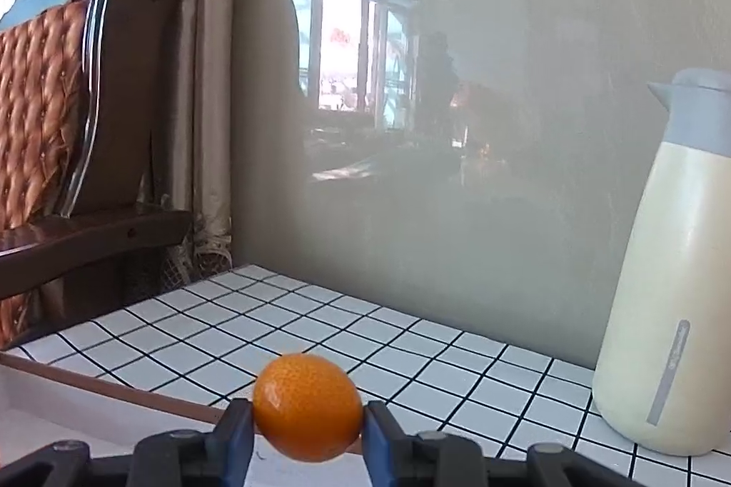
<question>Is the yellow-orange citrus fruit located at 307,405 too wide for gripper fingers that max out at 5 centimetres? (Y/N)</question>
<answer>N</answer>
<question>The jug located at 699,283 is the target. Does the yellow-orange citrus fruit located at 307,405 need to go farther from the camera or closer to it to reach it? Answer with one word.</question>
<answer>farther</answer>
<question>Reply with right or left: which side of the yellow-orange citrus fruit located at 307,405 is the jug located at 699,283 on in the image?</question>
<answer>right</answer>
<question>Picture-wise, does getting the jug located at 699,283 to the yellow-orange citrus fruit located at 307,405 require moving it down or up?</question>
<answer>down</answer>
